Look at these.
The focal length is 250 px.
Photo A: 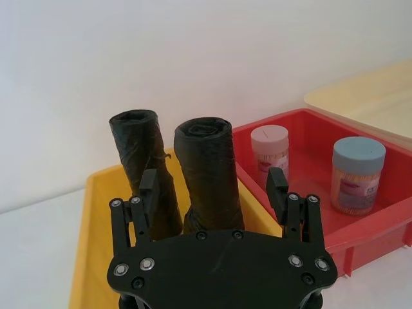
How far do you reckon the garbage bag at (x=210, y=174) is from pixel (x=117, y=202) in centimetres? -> 7.5
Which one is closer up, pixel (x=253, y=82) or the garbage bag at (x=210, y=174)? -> garbage bag at (x=210, y=174)
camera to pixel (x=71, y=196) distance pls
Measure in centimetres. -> 43.8
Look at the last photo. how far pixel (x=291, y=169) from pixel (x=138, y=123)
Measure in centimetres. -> 27.6
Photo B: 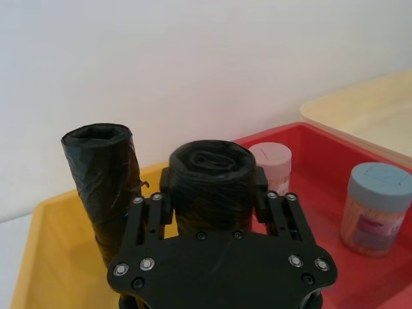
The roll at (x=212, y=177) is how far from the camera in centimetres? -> 14.6
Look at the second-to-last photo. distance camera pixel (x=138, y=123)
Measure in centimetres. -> 24.0
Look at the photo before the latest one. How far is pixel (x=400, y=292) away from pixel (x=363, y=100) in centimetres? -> 44.2
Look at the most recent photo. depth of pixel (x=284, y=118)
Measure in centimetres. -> 50.7
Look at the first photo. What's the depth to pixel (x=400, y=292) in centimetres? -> 24.0
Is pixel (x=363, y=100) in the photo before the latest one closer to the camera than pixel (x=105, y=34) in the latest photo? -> No
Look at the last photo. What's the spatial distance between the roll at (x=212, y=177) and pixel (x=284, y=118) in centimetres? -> 40.2
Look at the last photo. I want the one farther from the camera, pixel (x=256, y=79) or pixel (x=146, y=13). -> pixel (x=256, y=79)
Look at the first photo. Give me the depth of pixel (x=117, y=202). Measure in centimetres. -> 15.2
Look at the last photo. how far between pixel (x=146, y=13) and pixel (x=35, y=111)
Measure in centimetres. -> 18.3
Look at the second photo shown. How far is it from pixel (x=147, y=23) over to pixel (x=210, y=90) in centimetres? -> 13.5
